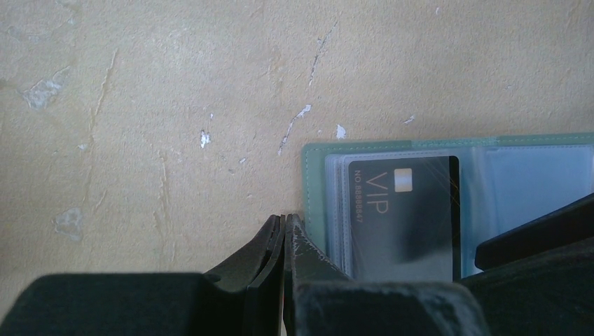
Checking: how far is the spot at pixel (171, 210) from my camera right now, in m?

0.159

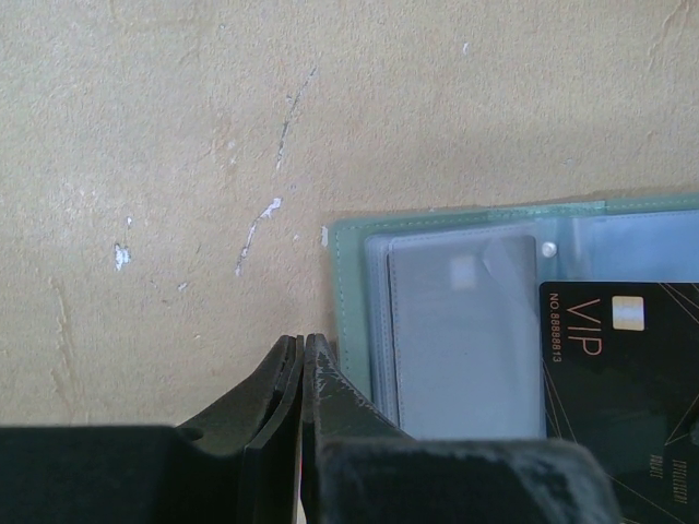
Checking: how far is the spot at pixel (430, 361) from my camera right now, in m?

0.172

